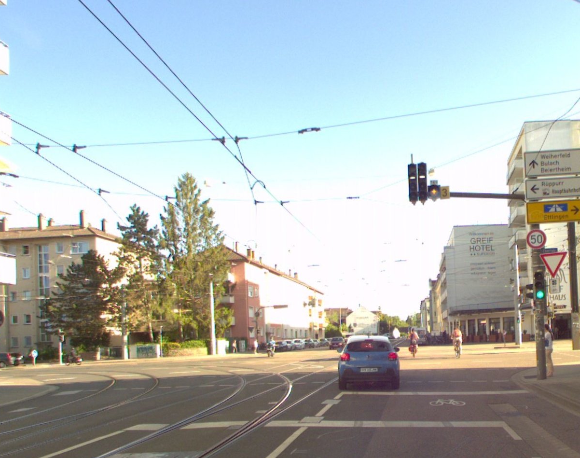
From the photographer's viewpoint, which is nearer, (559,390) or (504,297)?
(559,390)

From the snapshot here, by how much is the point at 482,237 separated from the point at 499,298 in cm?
877

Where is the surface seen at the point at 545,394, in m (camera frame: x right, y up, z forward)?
(5.88, -3.67, 9.42)

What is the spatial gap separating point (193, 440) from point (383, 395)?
547cm

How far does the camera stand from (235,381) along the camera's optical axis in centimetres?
1668

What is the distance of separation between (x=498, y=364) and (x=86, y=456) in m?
16.8

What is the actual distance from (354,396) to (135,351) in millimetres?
47146

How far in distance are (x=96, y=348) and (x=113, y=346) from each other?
5.79 metres

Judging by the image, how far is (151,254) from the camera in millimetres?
57873

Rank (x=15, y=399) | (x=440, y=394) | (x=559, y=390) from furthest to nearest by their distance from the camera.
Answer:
(x=15, y=399) > (x=440, y=394) > (x=559, y=390)

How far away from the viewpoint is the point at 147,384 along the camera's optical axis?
18506 mm

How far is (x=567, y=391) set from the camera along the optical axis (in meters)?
8.86

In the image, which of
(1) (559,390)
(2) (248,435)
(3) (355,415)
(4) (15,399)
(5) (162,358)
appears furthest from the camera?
(5) (162,358)

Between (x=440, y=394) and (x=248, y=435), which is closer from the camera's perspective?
(x=248, y=435)

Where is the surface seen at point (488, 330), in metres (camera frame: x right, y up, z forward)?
(25.05, -12.24, 54.87)

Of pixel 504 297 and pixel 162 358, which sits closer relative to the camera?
pixel 162 358

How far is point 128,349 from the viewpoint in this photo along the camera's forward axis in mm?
54127

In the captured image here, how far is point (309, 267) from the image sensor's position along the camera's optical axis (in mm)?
61723

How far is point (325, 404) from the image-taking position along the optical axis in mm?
9816

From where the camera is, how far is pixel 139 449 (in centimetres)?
684

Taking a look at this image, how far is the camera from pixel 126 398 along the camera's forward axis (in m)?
13.9

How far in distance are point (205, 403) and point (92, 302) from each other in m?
55.5

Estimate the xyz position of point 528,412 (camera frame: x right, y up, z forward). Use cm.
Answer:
(453, -340, 782)
